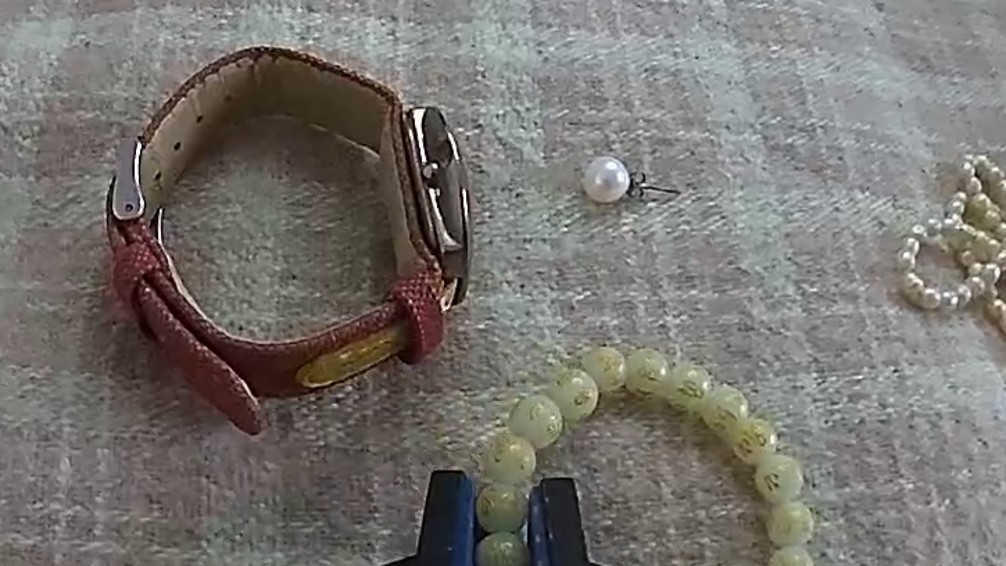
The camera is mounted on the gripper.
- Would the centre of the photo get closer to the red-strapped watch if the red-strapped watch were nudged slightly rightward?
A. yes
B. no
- A
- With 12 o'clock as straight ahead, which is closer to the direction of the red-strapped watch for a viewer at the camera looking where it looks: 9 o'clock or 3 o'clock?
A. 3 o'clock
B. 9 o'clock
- B
